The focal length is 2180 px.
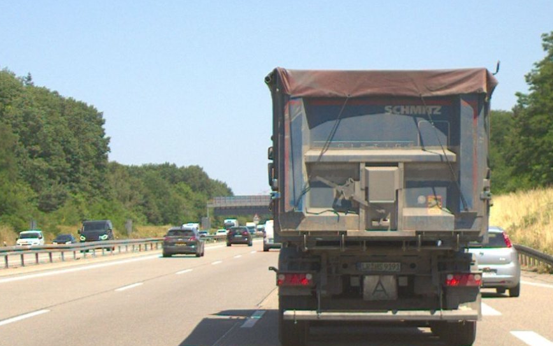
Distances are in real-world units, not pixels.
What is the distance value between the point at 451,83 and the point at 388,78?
712 mm

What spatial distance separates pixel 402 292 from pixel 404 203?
125 cm

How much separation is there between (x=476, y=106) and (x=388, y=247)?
1.89 m

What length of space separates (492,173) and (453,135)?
1.99ft

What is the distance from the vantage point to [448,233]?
24.5m

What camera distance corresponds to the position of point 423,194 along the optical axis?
965 inches

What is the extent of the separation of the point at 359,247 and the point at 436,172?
48.3 inches

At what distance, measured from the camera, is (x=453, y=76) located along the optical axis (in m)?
24.5

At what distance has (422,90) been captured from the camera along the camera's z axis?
2450 cm

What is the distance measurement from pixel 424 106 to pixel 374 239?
160 centimetres

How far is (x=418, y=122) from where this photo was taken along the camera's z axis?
24534mm

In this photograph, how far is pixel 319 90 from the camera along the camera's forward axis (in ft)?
80.3

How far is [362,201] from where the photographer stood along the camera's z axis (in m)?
24.6

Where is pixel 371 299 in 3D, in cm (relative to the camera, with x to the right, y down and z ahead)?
(118, 156, 2701)

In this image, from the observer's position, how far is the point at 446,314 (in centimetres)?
2557

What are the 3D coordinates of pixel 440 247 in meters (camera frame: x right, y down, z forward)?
(2.03, 0.92, 27.08)

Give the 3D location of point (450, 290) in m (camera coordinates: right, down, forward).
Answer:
(2.01, 1.35, 25.23)

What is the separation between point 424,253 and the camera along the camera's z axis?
25156 millimetres
